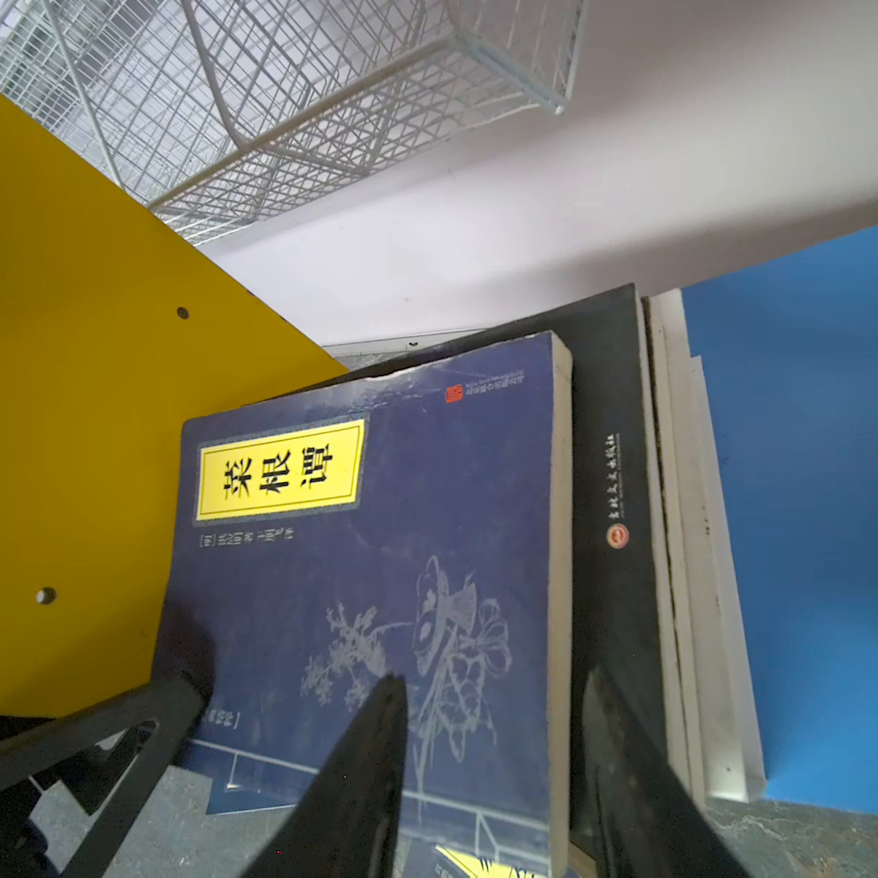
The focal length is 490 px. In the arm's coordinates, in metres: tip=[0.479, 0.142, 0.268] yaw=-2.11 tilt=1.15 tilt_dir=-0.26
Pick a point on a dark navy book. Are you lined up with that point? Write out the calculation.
Dark navy book: pixel (371, 535)
Where the gripper would land, going straight down: (548, 717)
Offset right in the picture ≈ -0.058 m
Offset up in the picture ≈ 0.053 m
Picture right, in the arm's axes = (cos(yaw), sin(yaw)) = (cos(-2.11), sin(-2.11)) = (-0.513, -0.858)
Picture up, in the arm's axes = (-sin(yaw), cos(yaw)) = (0.858, -0.513)
Move = offset right * picture right + offset up * picture up = -0.058 * (-0.513, -0.858) + 0.053 * (0.858, -0.513) = (0.075, 0.023) m
New position = tip + move = (0.479, 0.142) + (0.075, 0.023) = (0.554, 0.165) m
Length of the move = sqrt(0.075^2 + 0.023^2) = 0.078 m
Lined up (within 0.02 m)? 0.078 >= 0.02, so no
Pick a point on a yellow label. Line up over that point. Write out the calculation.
Yellow label: pixel (293, 470)
Where the gripper would land, going straight down: (548, 717)
Offset right in the picture ≈ -0.098 m
Offset up in the picture ≈ 0.084 m
Picture right, in the arm's axes = (cos(yaw), sin(yaw)) = (cos(-2.11), sin(-2.11)) = (-0.513, -0.858)
Picture up, in the arm's axes = (-sin(yaw), cos(yaw)) = (0.858, -0.513)
Move = offset right * picture right + offset up * picture up = -0.098 * (-0.513, -0.858) + 0.084 * (0.858, -0.513) = (0.122, 0.041) m
New position = tip + move = (0.479, 0.142) + (0.122, 0.041) = (0.601, 0.183) m
Length of the move = sqrt(0.122^2 + 0.041^2) = 0.129 m
Already lined up (within 0.02 m)? 0.129 >= 0.02, so no
